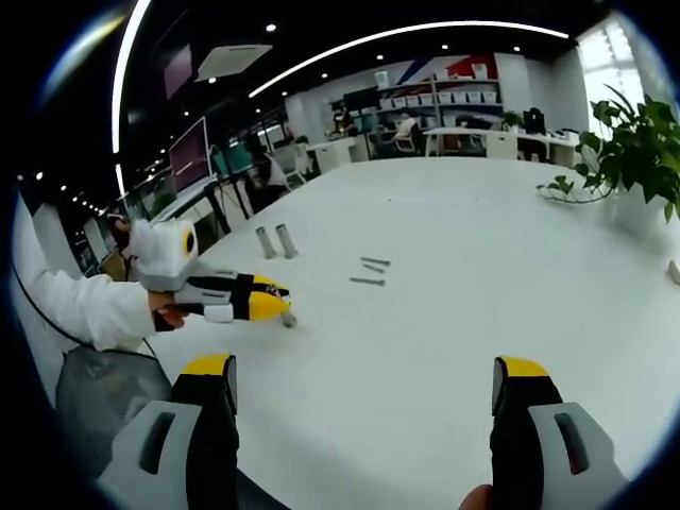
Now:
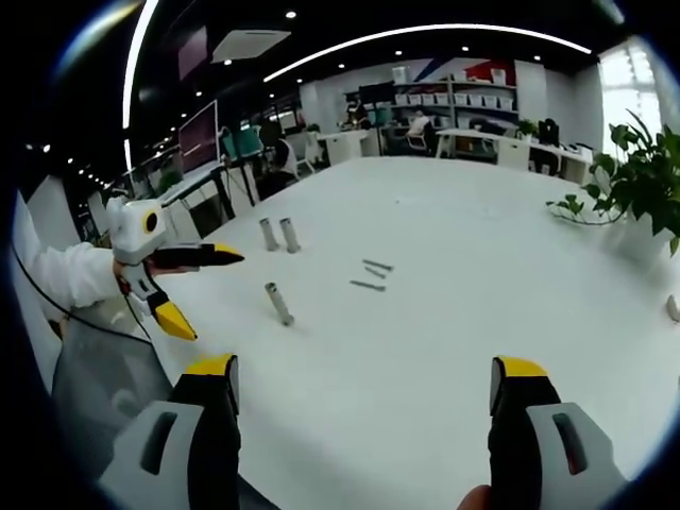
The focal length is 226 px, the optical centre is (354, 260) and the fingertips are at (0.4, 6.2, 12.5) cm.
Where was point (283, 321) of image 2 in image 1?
[285, 323]
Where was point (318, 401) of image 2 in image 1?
[323, 399]
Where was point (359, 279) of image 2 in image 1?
[358, 276]
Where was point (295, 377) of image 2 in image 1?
[300, 378]
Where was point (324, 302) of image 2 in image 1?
[325, 302]
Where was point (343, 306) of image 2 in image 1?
[344, 304]
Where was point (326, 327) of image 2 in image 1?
[329, 326]
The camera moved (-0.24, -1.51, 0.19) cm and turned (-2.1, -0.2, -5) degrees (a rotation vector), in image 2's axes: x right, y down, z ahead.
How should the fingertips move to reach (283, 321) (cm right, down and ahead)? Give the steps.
Same point in image 1: (285, 323)
Lens distortion: small
With the camera's turn undone = (285, 323) rotated by (2.1, 0.2, 5) degrees = (282, 308)
Parallax in y = 308 - 321 = -13 px
Pixels from centre = 308 - 260 = 48 px
Depth = (focal length × move down - pixels from centre × move ahead) / parallax = (226 × (-1.51) - 48 × 0.19) / (-13) = (-341.26 - 9.12) / (-13) = -350.38 / (-13) = 27.0 cm
Right of the camera ≈ -9.0 cm
Down from the camera ≈ 7.8 cm
From the fingertips = (right, down, depth) - fingertips = (-9.0, 7.8, 27.0) - (0.4, 6.2, 12.5) = (-9.4, 1.6, 14.5) cm
Between the fingers? no
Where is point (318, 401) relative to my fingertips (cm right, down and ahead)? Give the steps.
Same point in image 1: (323, 399)
Lens distortion: too large to triangulate
Depth ≈ 18.4 cm
Right of the camera ≈ -3.4 cm
Down from the camera ≈ 13.5 cm
From the fingertips = (right, down, depth) - fingertips = (-3.4, 13.5, 18.4) - (0.4, 6.2, 12.5) = (-3.8, 7.3, 5.9) cm
Between the fingers? no
